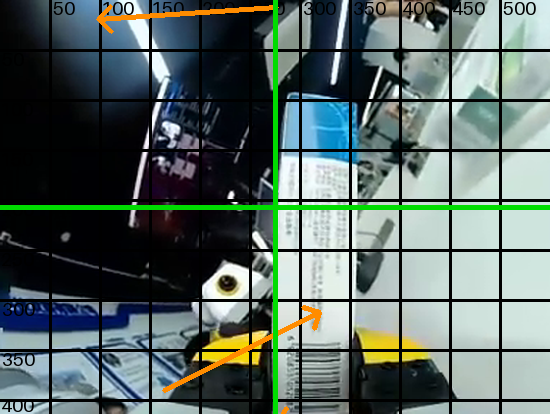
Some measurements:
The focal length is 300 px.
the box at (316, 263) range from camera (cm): 10.7
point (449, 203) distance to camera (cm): 35.6
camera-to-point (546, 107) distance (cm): 17.0
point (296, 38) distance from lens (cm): 329.0
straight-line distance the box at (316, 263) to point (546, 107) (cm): 24.6
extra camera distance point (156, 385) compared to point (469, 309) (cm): 158.8
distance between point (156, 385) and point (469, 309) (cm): 221.3
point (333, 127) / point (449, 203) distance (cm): 31.4
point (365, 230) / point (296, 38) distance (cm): 258.2
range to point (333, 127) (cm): 11.9
